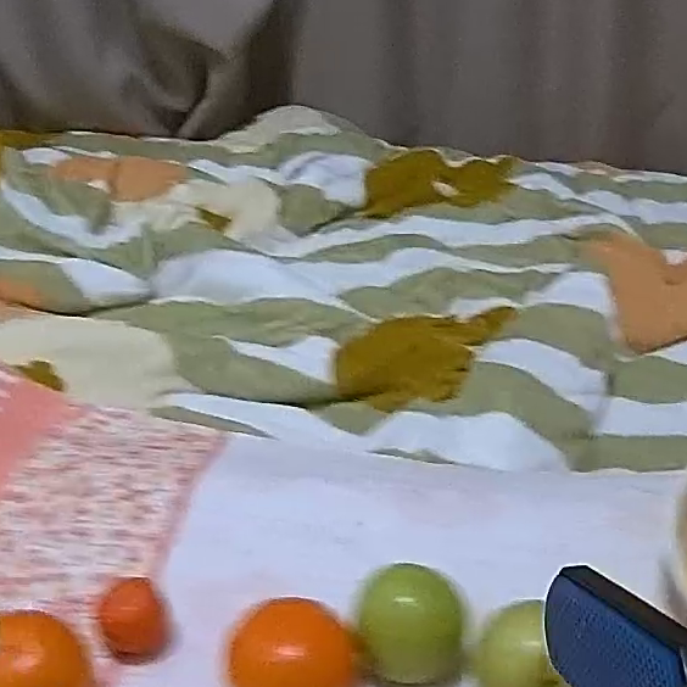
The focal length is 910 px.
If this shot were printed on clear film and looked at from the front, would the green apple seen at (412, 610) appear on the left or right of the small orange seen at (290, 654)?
right
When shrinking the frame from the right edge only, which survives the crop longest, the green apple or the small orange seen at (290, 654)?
the small orange
